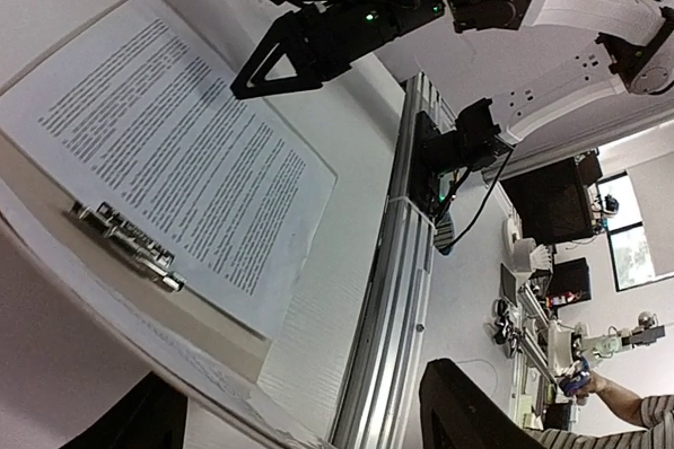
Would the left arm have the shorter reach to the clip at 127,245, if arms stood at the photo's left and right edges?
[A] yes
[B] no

A

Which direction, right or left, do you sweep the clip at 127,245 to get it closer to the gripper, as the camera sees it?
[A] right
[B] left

A

